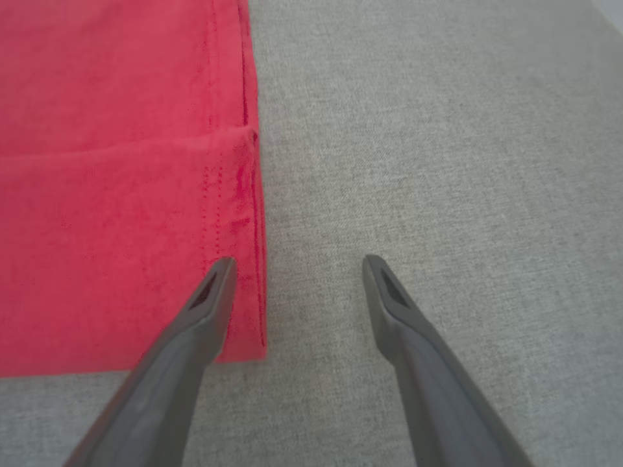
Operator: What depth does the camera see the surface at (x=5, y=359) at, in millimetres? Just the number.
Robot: 101
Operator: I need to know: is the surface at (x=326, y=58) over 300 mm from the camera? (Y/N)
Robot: N
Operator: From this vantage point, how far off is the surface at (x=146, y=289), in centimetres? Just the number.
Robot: 11.2
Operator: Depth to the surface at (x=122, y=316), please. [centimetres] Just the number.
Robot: 10.9
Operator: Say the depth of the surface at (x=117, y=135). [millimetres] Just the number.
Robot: 133
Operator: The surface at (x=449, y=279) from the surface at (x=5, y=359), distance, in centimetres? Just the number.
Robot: 16.1
